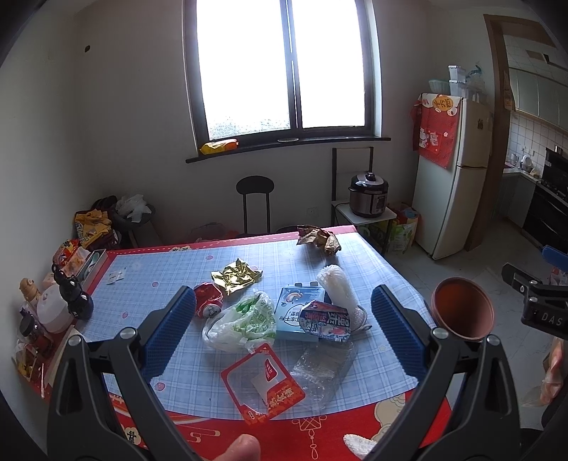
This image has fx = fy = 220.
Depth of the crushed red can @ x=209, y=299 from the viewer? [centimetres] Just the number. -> 56.2
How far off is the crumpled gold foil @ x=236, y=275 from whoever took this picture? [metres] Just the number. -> 0.657
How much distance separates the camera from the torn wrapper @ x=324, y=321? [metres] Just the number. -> 0.437
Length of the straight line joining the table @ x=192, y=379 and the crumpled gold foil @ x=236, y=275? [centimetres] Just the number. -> 34.8
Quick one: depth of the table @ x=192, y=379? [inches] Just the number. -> 14.9
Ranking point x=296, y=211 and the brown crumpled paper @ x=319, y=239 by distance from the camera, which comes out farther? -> point x=296, y=211
